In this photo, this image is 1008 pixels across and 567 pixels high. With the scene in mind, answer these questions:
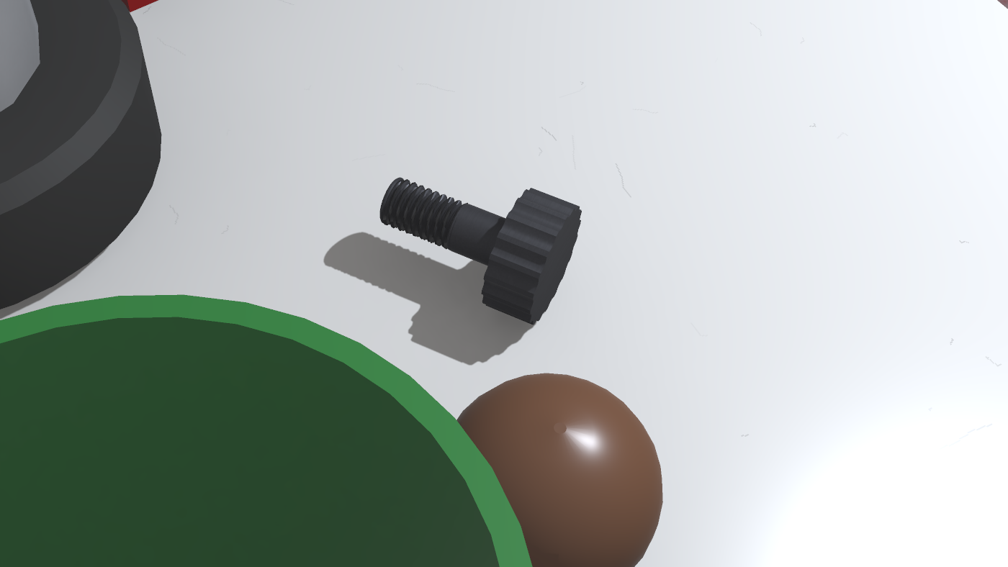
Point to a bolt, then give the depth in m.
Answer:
(496, 242), 0.245 m

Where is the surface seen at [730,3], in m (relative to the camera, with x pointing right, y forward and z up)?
(0.069, 0.344, 0.085)

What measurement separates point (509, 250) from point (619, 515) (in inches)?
2.79

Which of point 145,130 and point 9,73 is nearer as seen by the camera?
point 9,73

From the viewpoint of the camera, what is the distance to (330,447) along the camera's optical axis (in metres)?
0.130

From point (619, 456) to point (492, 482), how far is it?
9.0cm

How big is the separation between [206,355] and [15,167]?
13.5 cm

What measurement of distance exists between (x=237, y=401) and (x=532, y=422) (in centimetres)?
7.7

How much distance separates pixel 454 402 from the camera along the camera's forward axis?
248mm

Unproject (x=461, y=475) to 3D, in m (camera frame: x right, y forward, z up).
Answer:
(-0.004, 0.111, -0.019)

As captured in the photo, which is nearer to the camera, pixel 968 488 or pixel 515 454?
pixel 515 454

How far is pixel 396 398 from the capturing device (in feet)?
0.379

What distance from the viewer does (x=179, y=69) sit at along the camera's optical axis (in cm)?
30.9

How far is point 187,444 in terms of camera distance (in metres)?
0.135

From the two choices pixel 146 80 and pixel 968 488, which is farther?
pixel 146 80

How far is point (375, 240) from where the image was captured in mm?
275

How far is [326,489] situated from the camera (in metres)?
0.136

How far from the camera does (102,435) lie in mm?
132
